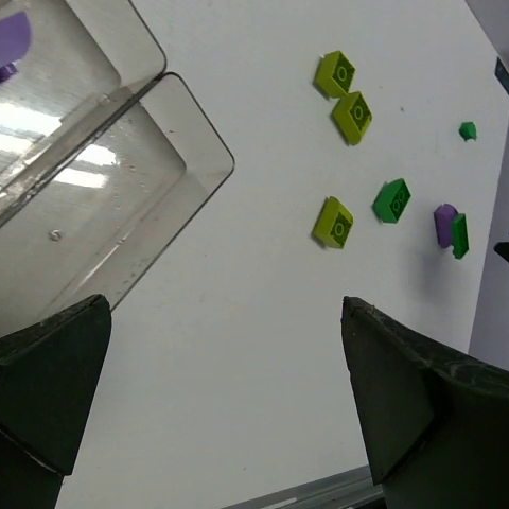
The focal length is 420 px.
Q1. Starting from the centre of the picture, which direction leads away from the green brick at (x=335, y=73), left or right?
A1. Left.

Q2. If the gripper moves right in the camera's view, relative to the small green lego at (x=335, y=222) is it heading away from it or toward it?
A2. Toward it.

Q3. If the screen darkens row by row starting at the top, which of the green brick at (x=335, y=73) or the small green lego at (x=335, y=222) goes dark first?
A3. The green brick.

